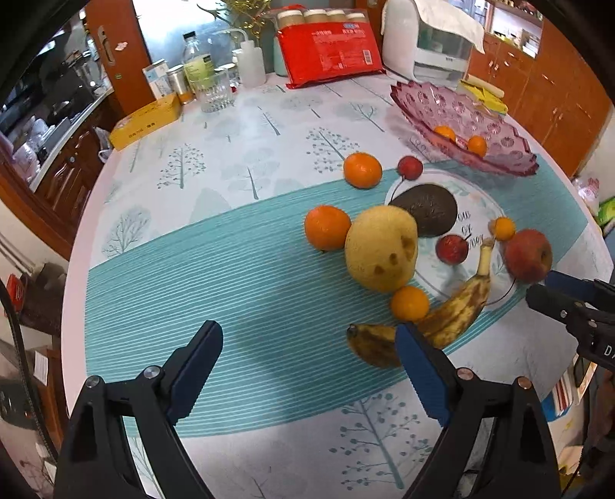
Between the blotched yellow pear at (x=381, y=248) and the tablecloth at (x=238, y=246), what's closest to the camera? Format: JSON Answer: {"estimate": "blotched yellow pear"}
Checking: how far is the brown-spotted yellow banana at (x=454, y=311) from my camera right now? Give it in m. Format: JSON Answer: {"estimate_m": 0.16}
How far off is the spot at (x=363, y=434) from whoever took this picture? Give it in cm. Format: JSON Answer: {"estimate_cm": 15}
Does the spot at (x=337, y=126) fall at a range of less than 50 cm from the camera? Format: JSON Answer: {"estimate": true}
